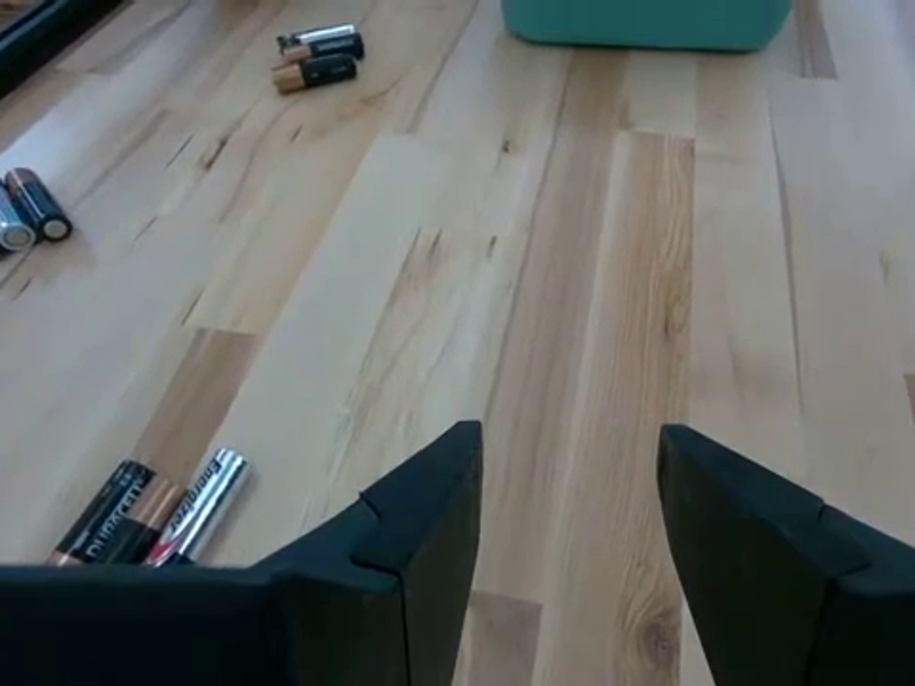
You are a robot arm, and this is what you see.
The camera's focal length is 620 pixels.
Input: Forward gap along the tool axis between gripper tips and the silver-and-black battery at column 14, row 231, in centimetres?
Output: 18.2 centimetres ahead.
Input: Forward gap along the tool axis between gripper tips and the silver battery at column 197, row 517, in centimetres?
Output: 7.1 centimetres ahead.
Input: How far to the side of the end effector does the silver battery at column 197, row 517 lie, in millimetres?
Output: Close to 115 millimetres to the left.
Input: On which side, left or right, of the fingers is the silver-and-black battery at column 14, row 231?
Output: left
